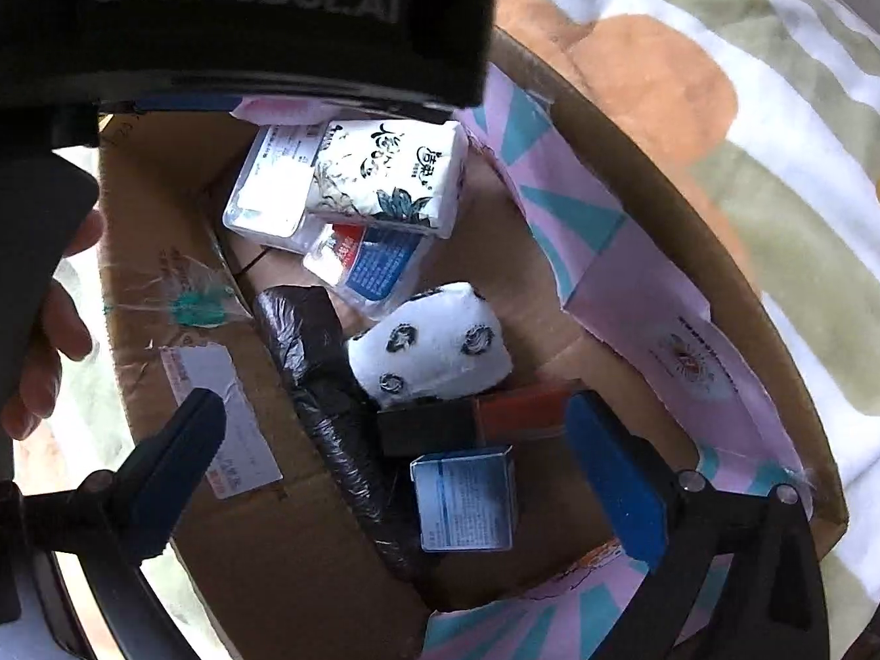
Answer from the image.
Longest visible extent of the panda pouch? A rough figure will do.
Best guess, 64 millimeters.

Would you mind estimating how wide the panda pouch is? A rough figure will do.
Roughly 41 millimeters.

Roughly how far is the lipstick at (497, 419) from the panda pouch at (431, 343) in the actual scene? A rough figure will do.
Straight line: 39 millimeters.

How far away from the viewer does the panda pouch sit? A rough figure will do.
It's roughly 147 millimeters from the lens.

